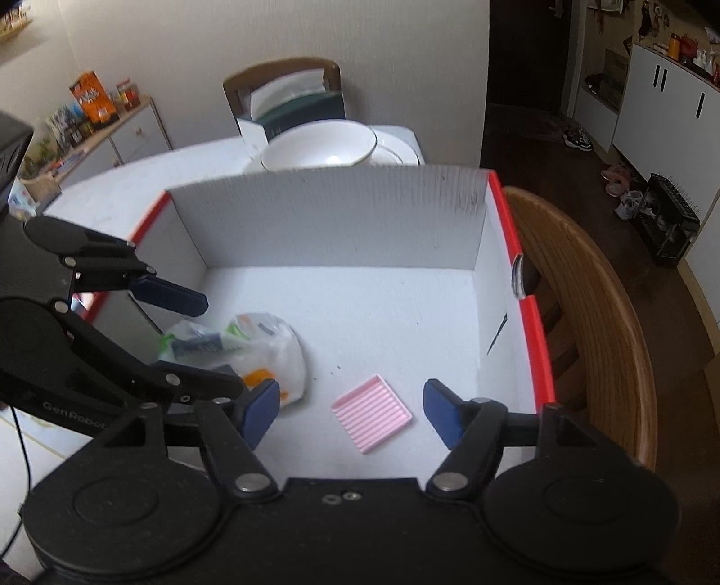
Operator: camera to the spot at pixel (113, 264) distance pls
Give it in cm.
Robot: 16.0 cm or so.
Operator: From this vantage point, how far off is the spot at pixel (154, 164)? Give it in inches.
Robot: That's 22.3 in.
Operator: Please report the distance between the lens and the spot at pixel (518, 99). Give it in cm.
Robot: It's 217.7 cm away.
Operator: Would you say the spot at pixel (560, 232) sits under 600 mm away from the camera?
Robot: Yes
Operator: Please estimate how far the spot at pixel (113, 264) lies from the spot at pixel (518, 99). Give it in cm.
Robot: The distance is about 307.1 cm.
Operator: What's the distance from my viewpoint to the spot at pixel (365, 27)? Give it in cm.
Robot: Its depth is about 82.0 cm.
